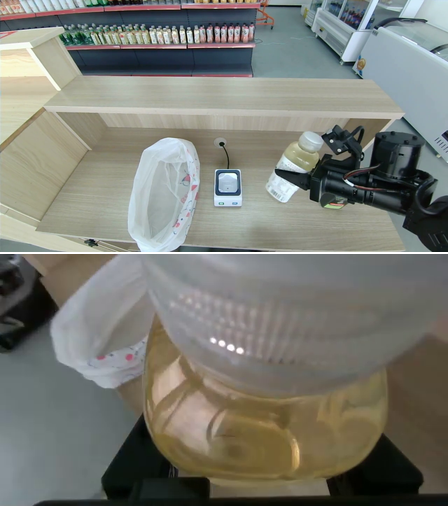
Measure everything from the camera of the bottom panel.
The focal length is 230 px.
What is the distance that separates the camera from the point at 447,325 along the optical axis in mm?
335

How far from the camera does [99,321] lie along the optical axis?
0.456 meters

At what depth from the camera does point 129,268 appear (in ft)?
1.502

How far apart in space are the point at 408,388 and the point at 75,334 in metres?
0.557

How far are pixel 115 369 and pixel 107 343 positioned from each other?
0.125m

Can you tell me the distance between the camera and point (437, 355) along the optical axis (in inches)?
13.54

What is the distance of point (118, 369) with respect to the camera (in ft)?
1.295

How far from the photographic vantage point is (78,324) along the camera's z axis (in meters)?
0.417

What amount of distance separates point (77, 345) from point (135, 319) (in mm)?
132

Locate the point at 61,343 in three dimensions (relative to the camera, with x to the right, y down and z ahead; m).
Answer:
(-0.279, -0.061, 0.392)

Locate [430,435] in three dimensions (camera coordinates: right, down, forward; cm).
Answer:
(27.7, 7.7, 30.4)

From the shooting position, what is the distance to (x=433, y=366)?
1.111 ft

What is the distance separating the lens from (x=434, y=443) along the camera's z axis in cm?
29.9

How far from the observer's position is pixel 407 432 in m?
0.311

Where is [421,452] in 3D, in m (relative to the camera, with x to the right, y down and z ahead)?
(0.261, 0.098, 0.298)
